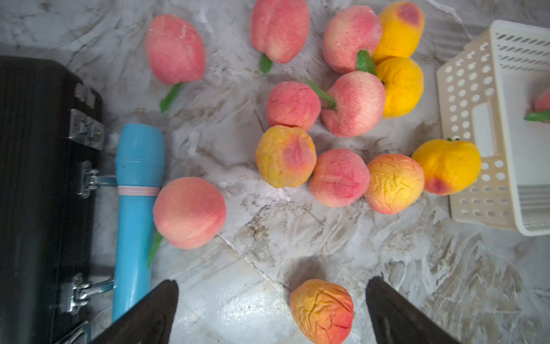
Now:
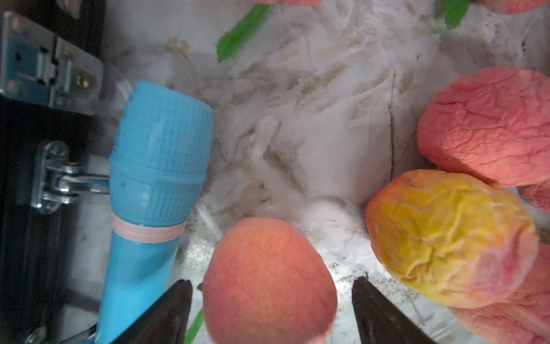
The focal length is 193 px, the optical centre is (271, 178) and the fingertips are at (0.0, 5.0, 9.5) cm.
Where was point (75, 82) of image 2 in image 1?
[95, 133]
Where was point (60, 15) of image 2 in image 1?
[87, 107]
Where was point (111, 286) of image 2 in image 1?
[123, 223]
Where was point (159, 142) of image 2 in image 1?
[138, 144]
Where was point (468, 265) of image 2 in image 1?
[278, 154]
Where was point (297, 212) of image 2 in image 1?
[223, 176]
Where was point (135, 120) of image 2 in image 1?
[125, 137]
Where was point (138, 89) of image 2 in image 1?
[125, 127]
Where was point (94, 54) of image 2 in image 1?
[100, 122]
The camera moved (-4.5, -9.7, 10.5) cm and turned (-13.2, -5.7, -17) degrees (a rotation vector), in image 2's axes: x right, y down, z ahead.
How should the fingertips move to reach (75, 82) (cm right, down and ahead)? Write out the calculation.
Same point in image 1: (95, 133)
Lens distortion: small
With the camera's turn undone = (95, 133) rotated by (13.2, 5.7, 17) degrees = (137, 39)
Shift in x = 137 - 75 = 62 px
Pixels from centre = 137 - 271 = -134 px
Depth = (focal length * move right - pixels from centre * move ahead) / shift = (193 * (-4.5) - (-134) * 10.5) / 62 = (-868.5 - (-1407)) / 62 = 538.5 / 62 = 8.7 cm
Right of the camera: about -8.9 cm
Down from the camera: about -4.1 cm
From the fingertips = (right, down, depth) - fingertips = (-8.9, -4.1, 8.7) - (0.0, 5.0, 9.5) = (-8.9, -9.1, -0.8) cm
Between the fingers? no
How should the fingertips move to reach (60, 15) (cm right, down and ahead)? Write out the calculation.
Same point in image 1: (87, 107)
Lens distortion: small
With the camera's turn undone = (87, 107) rotated by (13.2, 5.7, 17) degrees = (133, 6)
Shift in x = 133 - 60 = 73 px
Pixels from centre = 133 - 271 = -138 px
Depth = (focal length * move right - pixels from centre * move ahead) / shift = (193 * (-4.5) - (-138) * 10.5) / 73 = (-868.5 - (-1449)) / 73 = 580.5 / 73 = 8.0 cm
Right of the camera: about -8.7 cm
Down from the camera: about -6.3 cm
From the fingertips = (right, down, depth) - fingertips = (-8.7, -6.3, 8.0) - (0.0, 5.0, 9.5) = (-8.7, -11.3, -1.5) cm
Between the fingers? no
